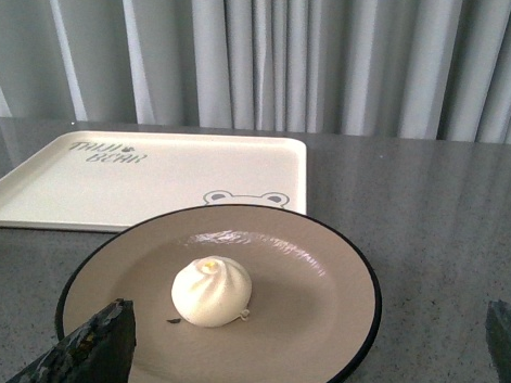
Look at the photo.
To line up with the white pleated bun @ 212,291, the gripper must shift left.
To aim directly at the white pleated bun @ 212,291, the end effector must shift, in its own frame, down.
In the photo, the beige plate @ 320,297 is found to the right of the gripper.
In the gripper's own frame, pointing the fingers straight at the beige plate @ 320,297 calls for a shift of 3.3 cm to the right and 14.7 cm down.
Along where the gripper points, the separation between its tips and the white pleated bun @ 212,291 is 15.5 cm.
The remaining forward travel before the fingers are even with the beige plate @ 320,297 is 17.6 cm.
